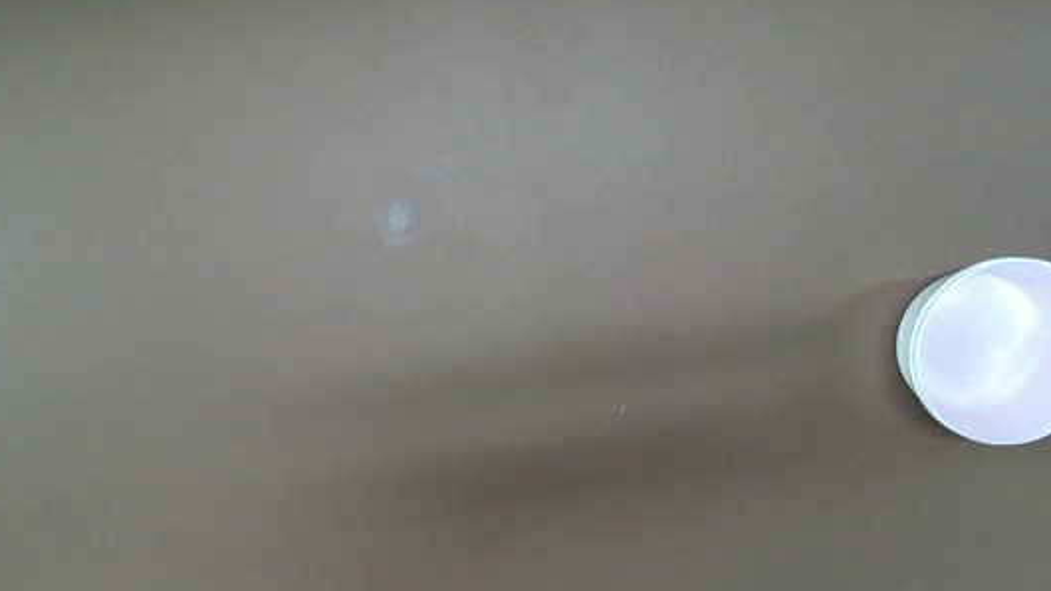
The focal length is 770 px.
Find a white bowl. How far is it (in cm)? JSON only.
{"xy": [1006, 340], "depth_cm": 52.5}
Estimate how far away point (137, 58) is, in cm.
52.7
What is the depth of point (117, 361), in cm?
55.5
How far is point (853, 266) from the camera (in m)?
0.52
